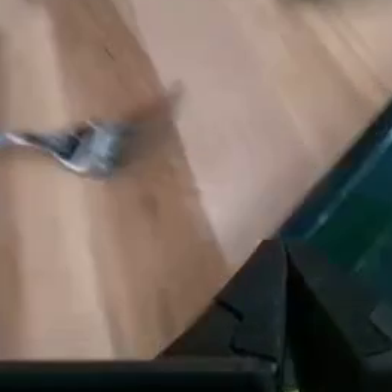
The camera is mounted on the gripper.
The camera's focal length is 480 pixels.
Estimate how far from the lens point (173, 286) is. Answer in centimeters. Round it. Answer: 17 centimeters
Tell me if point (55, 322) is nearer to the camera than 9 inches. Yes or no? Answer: Yes
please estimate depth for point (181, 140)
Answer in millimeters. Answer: 200 millimeters
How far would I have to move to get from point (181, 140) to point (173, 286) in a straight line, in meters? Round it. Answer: 0.06 meters
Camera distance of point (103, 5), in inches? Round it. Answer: 10 inches
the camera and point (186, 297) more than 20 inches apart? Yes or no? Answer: No
